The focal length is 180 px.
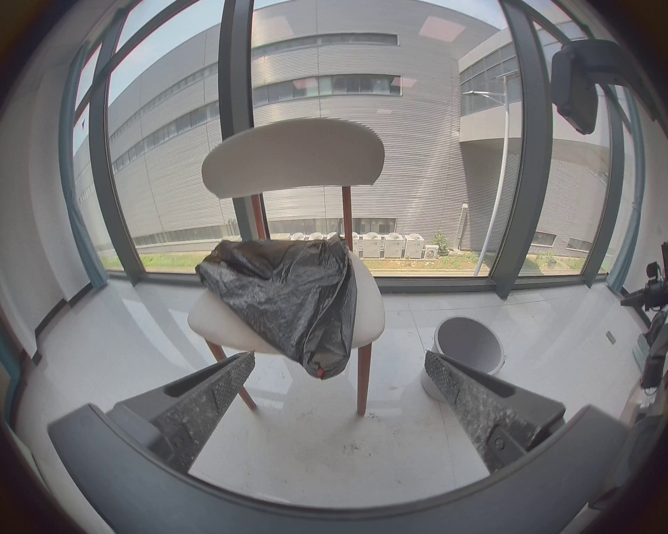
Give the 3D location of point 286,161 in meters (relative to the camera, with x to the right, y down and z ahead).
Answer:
(-0.106, -0.243, 0.369)

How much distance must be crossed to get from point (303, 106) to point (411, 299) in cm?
107.9

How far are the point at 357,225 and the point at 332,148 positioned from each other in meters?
0.537

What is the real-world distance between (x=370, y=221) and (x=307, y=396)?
792 mm

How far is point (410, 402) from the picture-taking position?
0.491 meters

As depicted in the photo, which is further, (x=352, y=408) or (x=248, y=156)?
(x=352, y=408)

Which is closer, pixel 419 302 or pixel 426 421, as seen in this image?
pixel 426 421

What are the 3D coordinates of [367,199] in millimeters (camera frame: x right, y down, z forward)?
(160, -324, 814)

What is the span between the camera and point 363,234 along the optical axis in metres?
0.897

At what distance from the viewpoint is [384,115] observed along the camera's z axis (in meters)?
0.618

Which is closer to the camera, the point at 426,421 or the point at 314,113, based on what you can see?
the point at 426,421

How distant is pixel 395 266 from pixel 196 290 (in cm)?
128.1

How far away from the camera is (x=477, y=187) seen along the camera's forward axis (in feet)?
2.354

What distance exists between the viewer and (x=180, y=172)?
0.751m

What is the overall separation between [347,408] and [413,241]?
2.634 feet

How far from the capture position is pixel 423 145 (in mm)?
664

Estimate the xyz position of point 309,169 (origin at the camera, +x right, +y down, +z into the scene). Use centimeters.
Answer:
(-5.5, -22.7, 38.6)

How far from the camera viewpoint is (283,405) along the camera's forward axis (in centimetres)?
50.5

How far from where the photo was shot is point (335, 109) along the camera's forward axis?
0.632 meters

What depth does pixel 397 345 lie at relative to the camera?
0.701m

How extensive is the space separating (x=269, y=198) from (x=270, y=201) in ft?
0.055

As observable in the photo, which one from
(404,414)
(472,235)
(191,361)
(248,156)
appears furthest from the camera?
(472,235)

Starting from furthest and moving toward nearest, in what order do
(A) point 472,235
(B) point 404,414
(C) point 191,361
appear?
(A) point 472,235 → (C) point 191,361 → (B) point 404,414
